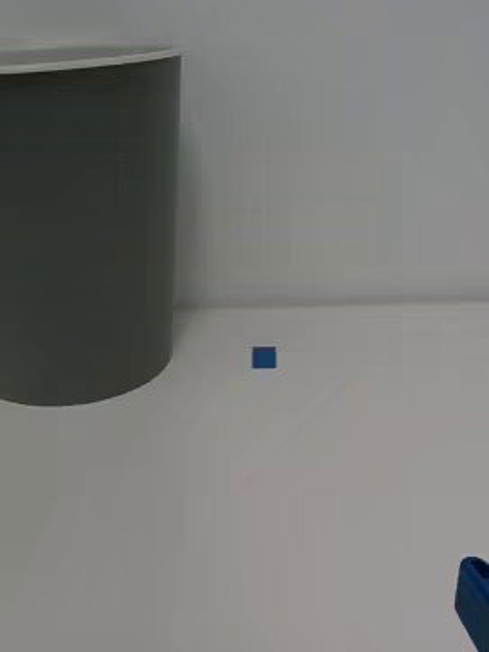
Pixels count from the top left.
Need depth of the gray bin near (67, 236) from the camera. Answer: about 0.462 m
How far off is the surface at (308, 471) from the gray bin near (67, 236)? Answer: about 0.216 m
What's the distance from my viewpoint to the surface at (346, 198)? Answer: about 0.633 m
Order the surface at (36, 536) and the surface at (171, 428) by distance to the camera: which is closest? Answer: the surface at (36, 536)
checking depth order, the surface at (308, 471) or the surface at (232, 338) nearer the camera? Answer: the surface at (308, 471)
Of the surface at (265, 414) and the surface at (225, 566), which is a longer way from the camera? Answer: the surface at (265, 414)
